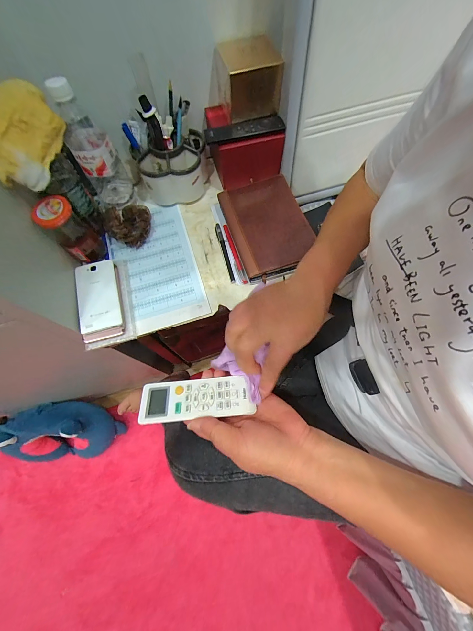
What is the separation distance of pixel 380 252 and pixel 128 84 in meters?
0.523

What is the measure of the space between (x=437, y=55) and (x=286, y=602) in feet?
4.690

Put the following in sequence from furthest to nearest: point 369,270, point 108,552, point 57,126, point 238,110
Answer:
point 108,552 > point 238,110 > point 57,126 > point 369,270

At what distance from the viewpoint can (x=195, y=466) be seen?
32.3 cm

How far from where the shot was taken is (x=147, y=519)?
820 millimetres

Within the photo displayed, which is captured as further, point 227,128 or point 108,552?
point 108,552

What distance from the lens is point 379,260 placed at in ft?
0.732

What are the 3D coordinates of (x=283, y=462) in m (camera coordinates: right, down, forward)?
(0.044, 0.138, 0.231)

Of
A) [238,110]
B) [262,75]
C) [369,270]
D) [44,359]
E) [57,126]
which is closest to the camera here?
[369,270]

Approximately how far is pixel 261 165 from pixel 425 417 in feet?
1.710

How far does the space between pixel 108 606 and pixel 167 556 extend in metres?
0.227

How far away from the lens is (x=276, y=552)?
2.625 feet

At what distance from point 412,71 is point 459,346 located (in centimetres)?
60.1

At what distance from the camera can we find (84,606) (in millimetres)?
770

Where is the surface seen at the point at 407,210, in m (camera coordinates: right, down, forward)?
(0.144, -0.088, 0.207)

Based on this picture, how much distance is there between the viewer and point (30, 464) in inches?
35.28

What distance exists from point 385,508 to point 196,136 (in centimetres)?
63.7

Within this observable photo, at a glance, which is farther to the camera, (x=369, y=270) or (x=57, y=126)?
(x=57, y=126)

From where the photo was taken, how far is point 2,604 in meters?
0.790

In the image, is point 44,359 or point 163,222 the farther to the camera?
point 44,359

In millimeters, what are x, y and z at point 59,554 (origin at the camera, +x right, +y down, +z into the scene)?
(-597, 802, 827)

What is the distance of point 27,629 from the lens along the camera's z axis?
760mm

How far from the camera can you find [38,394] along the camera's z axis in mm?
744
